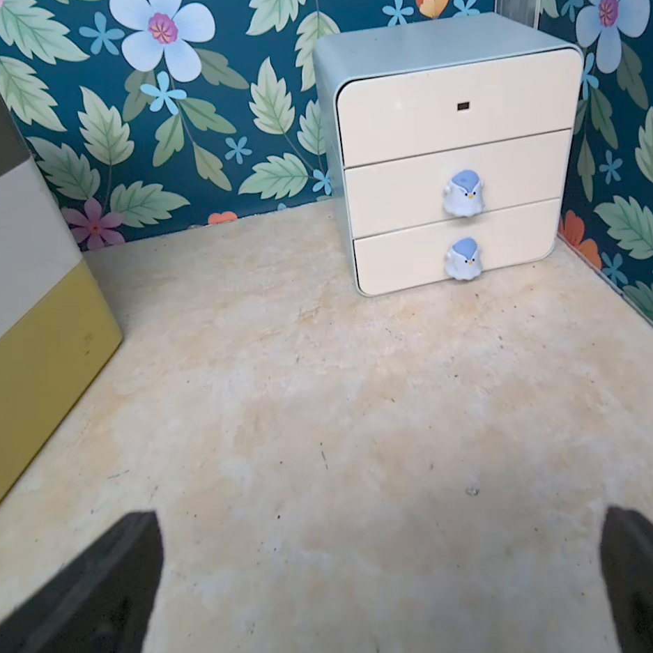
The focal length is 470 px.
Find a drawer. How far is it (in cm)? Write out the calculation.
Pixel: (399, 258)
Endpoints: (356, 269), (556, 226)
Span in the image = sqrt((556 - 356)**2 + (269 - 226)**2) = 205 px
Actual span ~ 17.6 cm
Distance from the camera = focal length * actual span / span in the image = 470 * 17.6 / 205 = 40.4 cm
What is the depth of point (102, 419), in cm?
31.3
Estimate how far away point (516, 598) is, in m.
0.215
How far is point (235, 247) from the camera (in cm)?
47.1
